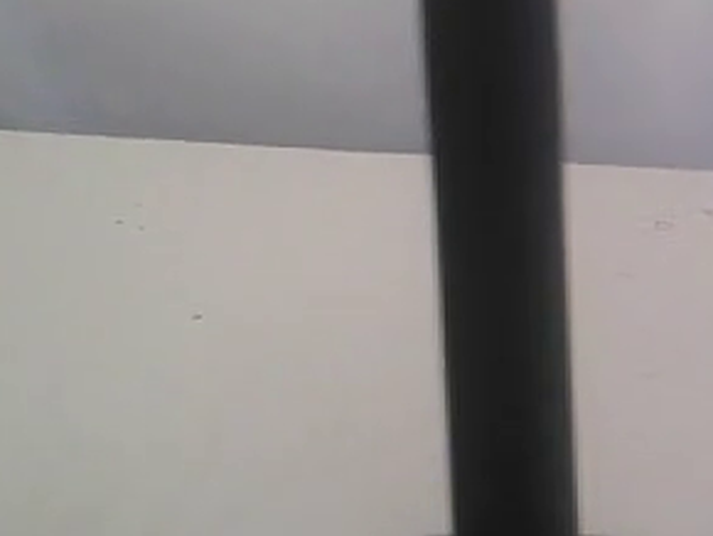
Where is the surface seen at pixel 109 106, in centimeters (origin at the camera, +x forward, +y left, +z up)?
(94.7, 18.3, 12.0)

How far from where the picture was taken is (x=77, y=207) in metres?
0.755

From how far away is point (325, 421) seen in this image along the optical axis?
0.503 metres

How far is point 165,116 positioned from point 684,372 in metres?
0.553

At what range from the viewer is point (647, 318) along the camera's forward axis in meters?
0.476

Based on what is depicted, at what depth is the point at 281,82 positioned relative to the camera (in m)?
0.804

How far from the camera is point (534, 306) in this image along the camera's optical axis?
0.279 ft

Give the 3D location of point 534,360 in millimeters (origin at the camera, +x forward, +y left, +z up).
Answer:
(86, -13, -7)

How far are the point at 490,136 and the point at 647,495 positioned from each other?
34.5cm

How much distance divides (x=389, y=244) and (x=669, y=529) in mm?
241

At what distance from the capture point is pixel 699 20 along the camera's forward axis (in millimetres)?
582

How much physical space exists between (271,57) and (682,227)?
1.185 feet

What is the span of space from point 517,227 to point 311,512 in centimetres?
39.3

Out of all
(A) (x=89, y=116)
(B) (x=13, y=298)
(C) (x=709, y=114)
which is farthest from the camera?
(A) (x=89, y=116)

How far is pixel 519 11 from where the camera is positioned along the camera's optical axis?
0.080 metres

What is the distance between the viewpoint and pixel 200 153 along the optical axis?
753 millimetres

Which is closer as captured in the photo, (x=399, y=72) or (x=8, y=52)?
(x=399, y=72)

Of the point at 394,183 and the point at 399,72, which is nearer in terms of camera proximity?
the point at 394,183

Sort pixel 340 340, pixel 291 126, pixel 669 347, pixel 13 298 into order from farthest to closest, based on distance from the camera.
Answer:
pixel 291 126, pixel 13 298, pixel 340 340, pixel 669 347

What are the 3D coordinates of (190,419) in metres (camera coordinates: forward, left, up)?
(0.540, 0.072, -0.066)

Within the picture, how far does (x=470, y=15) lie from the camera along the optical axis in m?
0.080

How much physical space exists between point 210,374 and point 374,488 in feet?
0.426

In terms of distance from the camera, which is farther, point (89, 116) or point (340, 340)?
point (89, 116)
